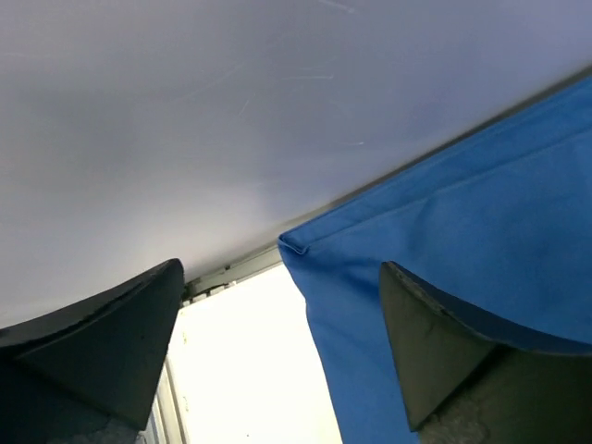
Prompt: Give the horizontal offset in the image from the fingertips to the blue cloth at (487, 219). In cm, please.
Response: right by 12.4

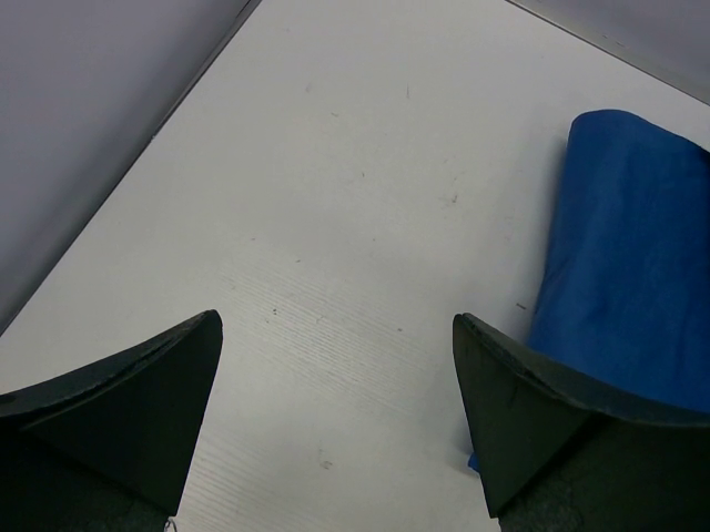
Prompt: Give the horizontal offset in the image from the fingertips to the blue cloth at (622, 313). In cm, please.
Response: right by 22.3

